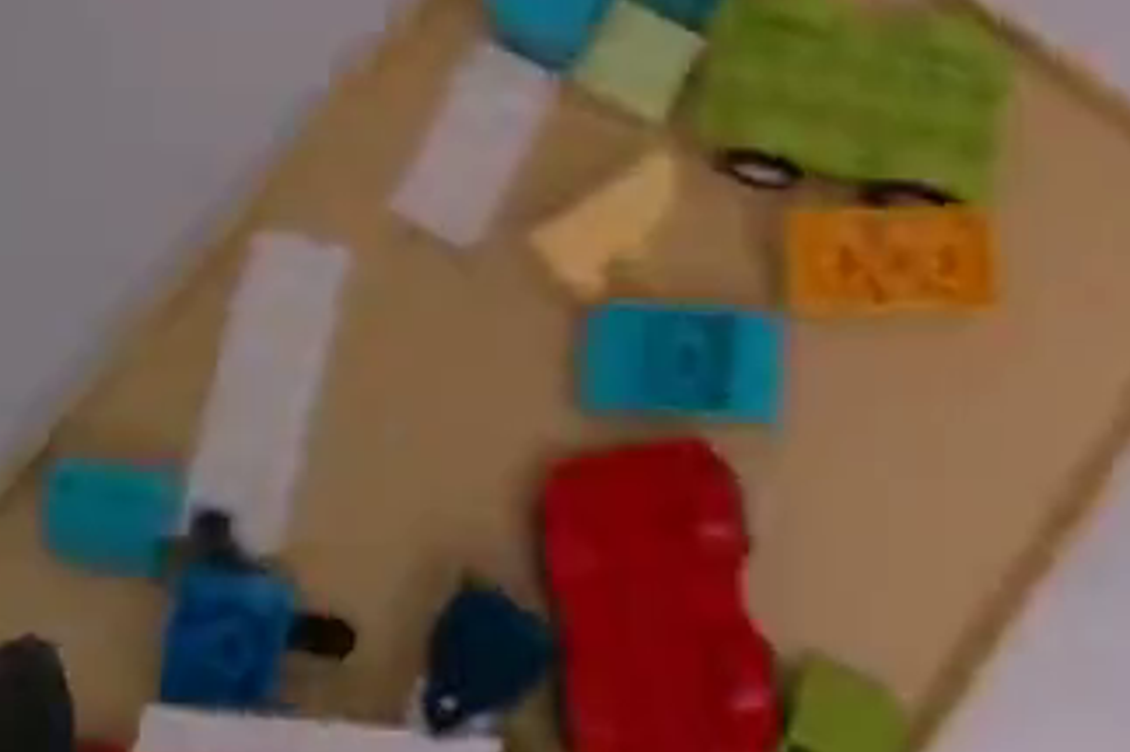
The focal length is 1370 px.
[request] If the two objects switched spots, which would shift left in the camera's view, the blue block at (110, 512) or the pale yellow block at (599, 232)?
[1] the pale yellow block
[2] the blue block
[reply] [1] the pale yellow block
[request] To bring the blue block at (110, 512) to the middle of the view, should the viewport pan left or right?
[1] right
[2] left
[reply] [2] left
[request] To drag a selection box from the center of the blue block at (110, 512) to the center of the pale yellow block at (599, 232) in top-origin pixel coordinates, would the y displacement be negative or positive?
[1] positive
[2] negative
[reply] [2] negative
